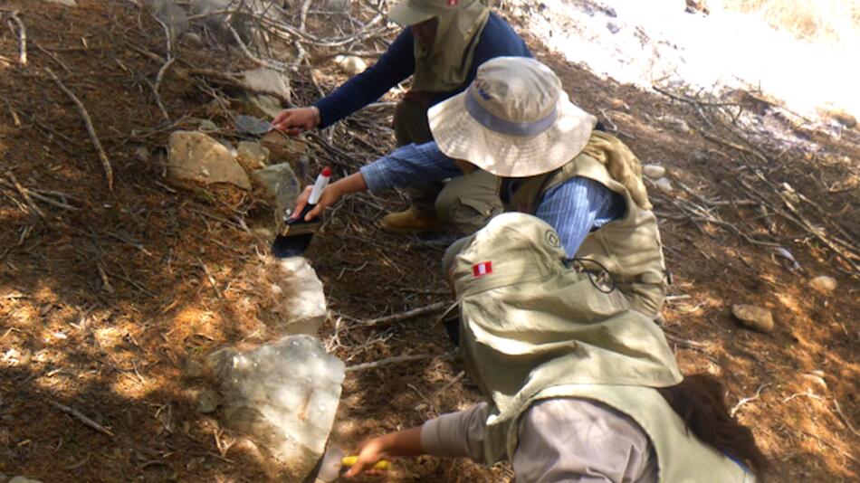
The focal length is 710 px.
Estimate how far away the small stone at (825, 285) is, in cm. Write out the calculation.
Opposite edges: (809, 280), (837, 286)
Actual size ≈ 18.2 cm
Apparent size = √((837 − 809)² + (286 − 280)²) = 29 px
Depth = focal length × actual size ÷ apparent size = 710 × 18.2 ÷ 29 = 445.6 cm
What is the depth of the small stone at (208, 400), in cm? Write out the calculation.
Opposite edges: (208, 388), (208, 413)
Actual size ≈ 8.2 cm
Apparent size = 413 − 388 = 25 px
Depth = focal length × actual size ÷ apparent size = 710 × 8.2 ÷ 25 = 232.9 cm
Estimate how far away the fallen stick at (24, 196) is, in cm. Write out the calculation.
Opposite edges: (7, 170), (42, 217)
Actual size ≈ 20.5 cm
Apparent size = √((42 − 7)² + (217 − 170)²) = 59 px
Depth = focal length × actual size ÷ apparent size = 710 × 20.5 ÷ 59 = 246.7 cm
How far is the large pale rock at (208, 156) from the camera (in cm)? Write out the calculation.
Opposite edges: (165, 162), (250, 179)
Actual size ≈ 35.5 cm
Apparent size = √((250 − 165)² + (179 − 162)²) = 87 px
Depth = focal length × actual size ÷ apparent size = 710 × 35.5 ÷ 87 = 289.7 cm
